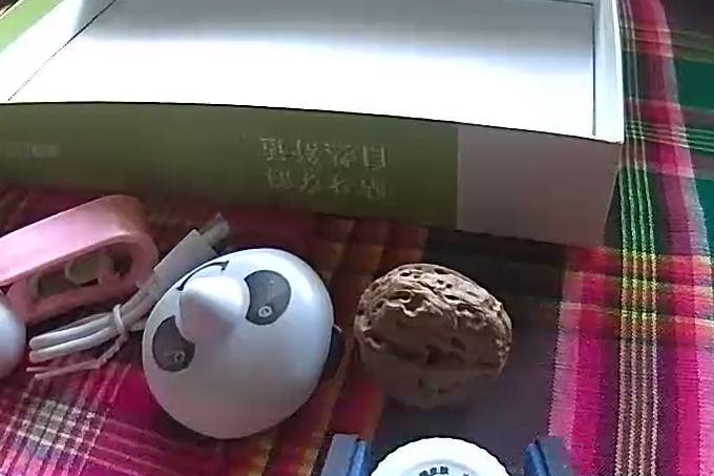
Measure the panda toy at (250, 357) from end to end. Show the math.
Actual span ≈ 3.7 cm
Endpoints: (193, 271), (289, 416)
Apparent span = sqrt((289 - 193)^2 + (416 - 271)^2) = 174 px
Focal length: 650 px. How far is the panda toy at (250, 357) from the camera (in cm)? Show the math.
Distance = focal length * actual span / apparent span = 650 * 3.7 / 174 = 13.8 cm
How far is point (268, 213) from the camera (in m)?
0.176
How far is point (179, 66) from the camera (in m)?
0.231
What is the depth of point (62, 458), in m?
0.130
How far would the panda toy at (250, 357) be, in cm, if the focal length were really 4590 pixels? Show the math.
Distance = focal length * actual span / apparent span = 4590 * 3.7 / 174 = 97.6 cm
